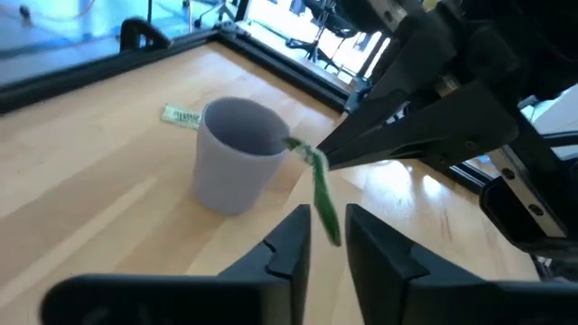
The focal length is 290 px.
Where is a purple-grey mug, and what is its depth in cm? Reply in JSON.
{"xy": [237, 154], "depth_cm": 24.8}
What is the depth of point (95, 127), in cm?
32.9
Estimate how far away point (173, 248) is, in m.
0.27
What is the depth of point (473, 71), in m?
0.15
